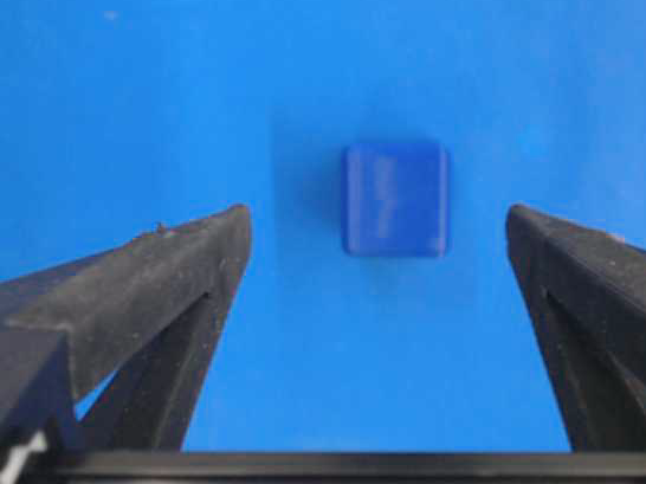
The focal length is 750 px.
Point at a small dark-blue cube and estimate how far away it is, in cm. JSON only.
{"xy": [395, 198], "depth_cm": 26.2}
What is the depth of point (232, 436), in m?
0.31
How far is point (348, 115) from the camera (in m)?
0.30
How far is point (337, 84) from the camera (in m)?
0.30
